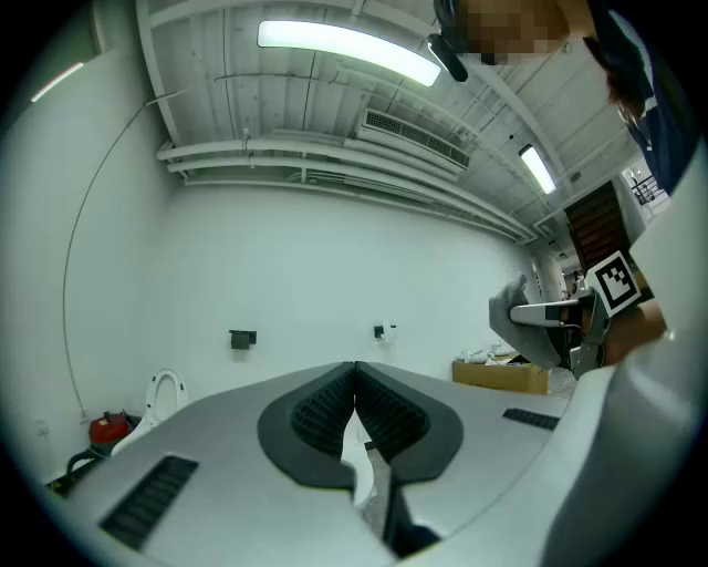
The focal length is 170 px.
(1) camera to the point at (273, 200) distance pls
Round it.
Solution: approx. 1.5 m
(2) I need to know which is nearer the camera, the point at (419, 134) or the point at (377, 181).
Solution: the point at (419, 134)
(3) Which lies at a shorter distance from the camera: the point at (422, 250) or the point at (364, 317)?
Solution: the point at (364, 317)
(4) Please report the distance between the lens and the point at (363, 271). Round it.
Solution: approx. 1.6 m
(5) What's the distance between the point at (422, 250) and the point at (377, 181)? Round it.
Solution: approx. 0.9 m
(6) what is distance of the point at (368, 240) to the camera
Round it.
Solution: approx. 1.7 m
